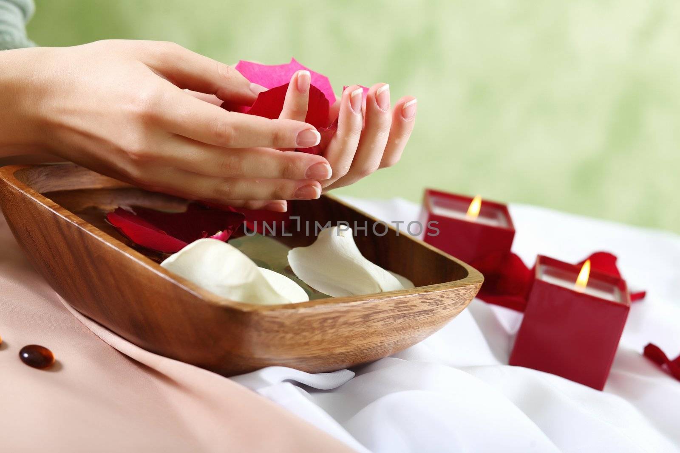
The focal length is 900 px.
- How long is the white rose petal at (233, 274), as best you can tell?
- approx. 6.0 cm
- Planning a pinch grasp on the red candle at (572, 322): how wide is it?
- approx. 5.6 cm
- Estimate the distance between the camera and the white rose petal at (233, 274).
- approx. 38.2 cm
